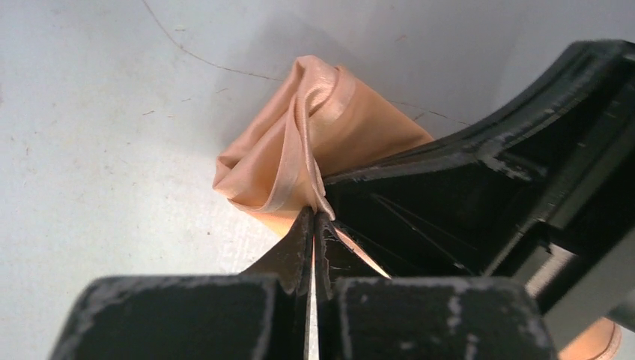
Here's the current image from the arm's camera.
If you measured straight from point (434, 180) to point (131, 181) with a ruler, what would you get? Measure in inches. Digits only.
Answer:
5.6
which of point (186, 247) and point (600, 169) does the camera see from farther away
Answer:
point (186, 247)
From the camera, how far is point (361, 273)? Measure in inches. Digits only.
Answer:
3.2
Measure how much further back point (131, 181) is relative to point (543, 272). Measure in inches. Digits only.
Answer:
2.4
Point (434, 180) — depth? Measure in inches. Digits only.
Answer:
4.8
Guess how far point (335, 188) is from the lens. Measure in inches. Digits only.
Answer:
5.7
